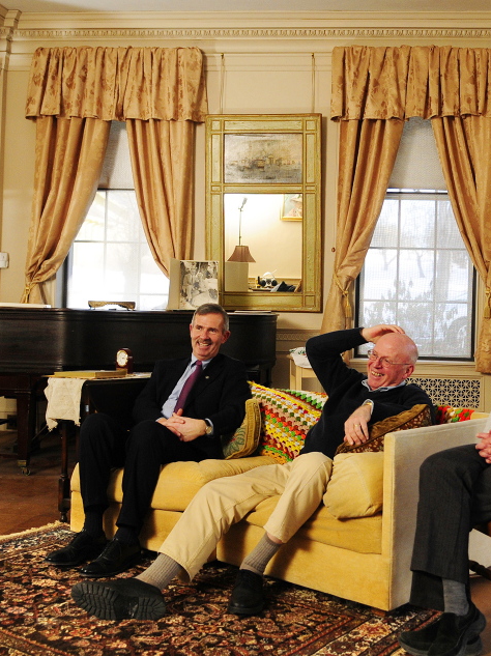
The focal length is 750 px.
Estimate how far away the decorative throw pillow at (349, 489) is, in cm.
261.1
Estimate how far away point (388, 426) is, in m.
2.783
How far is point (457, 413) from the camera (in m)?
3.049
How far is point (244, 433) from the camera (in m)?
3.318
